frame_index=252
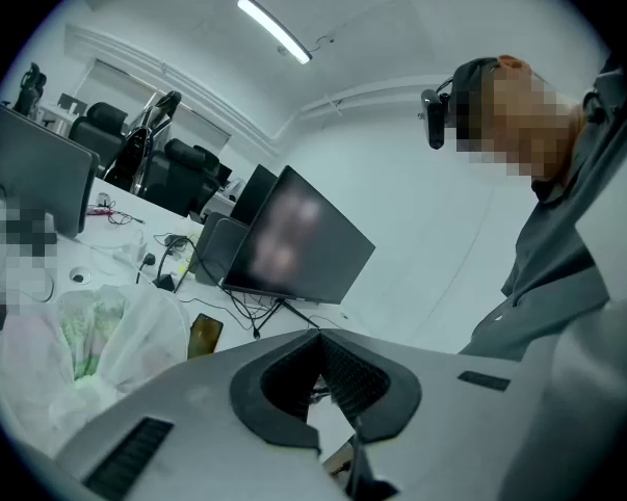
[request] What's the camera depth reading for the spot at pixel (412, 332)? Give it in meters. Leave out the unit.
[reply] 0.803
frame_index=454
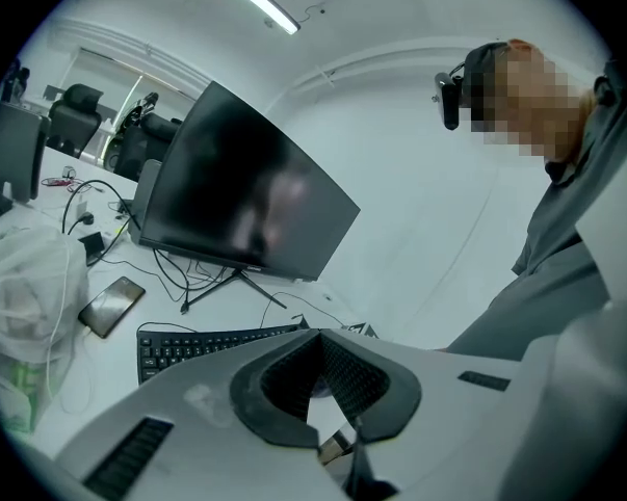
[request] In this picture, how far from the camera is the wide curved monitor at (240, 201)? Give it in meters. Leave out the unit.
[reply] 0.341
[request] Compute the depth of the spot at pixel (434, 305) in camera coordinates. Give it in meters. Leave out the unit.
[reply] 0.629
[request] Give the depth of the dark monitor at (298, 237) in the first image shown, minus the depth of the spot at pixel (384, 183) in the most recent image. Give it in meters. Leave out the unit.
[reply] -0.506
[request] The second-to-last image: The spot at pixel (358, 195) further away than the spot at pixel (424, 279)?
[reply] yes
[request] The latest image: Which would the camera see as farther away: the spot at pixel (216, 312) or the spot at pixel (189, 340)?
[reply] spot at pixel (216, 312)
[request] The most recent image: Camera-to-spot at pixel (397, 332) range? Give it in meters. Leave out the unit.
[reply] 0.697
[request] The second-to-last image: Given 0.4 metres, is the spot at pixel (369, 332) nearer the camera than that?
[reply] no
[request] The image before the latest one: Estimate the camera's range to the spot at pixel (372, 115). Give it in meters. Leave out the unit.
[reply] 1.712
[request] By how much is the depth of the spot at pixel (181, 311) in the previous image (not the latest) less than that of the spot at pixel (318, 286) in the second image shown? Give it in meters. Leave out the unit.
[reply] 0.662
